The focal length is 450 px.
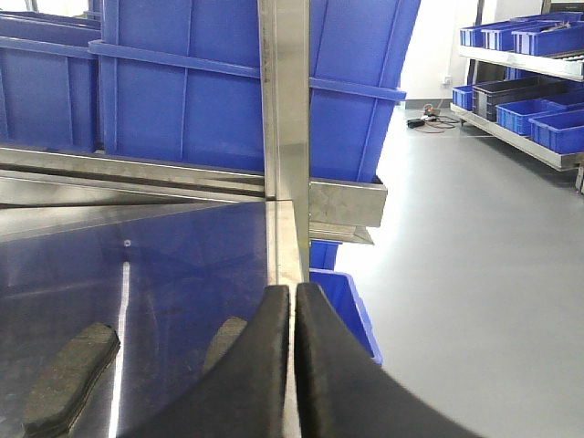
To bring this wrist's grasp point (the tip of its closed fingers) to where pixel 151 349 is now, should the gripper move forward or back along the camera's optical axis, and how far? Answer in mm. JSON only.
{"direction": "forward", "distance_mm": 238}

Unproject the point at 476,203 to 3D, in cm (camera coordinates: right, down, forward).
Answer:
(116.4, -0.1, 283.6)

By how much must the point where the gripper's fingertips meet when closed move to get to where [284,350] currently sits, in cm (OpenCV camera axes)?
(-0.2, 0.0, -2.9)

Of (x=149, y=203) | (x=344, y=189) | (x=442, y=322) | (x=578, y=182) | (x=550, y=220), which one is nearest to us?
(x=149, y=203)

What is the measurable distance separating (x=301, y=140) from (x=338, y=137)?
11.9 cm

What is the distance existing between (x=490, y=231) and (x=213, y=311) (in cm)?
237.1

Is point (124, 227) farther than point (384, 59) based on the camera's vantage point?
No

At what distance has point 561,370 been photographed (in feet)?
4.920

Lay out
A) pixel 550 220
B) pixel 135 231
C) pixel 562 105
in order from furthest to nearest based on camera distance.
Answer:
pixel 562 105, pixel 550 220, pixel 135 231

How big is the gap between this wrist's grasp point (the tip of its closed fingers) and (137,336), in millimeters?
294

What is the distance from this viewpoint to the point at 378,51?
2.220 ft

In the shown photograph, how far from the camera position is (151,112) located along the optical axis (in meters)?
0.688

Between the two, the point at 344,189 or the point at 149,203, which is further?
the point at 344,189

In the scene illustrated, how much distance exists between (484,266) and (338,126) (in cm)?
169.2

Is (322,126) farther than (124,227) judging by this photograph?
Yes

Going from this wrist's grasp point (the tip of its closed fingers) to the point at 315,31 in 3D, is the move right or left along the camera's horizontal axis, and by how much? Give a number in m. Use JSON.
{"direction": "right", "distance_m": 0.035}

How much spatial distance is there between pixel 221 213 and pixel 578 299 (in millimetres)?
1834

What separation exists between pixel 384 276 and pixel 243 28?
5.227 ft

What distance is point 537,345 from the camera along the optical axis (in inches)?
63.54

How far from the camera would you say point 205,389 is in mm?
71

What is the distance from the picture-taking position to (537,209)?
2.726 m

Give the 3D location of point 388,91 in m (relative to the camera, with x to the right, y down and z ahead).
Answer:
(0.147, -0.171, 0.683)

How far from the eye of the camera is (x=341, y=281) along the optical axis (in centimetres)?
124.6

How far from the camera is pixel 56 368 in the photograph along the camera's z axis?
1.059 feet

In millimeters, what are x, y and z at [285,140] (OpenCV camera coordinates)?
(-9, -88, 622)

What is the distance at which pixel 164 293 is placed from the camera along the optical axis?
0.432 metres

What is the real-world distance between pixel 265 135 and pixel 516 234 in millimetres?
2211
